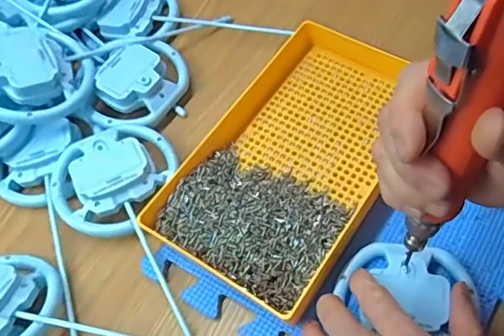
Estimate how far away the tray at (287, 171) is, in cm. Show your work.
Opposite edges: (367, 45), (216, 276)
Physical size: about 23.6 cm
Apparent size = sqrt((367 - 216)^2 + (276 - 45)^2) = 276 px
Focal length: about 510 px
Depth = focal length * physical size / apparent size = 510 * 23.6 / 276 = 43.6 cm
